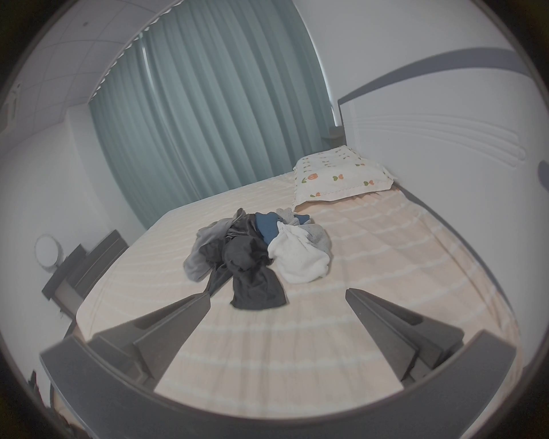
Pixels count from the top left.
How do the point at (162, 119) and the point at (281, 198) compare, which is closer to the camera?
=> The point at (281, 198)
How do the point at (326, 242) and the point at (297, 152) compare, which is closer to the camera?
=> The point at (326, 242)
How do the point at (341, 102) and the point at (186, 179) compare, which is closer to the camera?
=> The point at (341, 102)
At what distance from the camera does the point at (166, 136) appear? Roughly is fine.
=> Roughly 1.3 meters
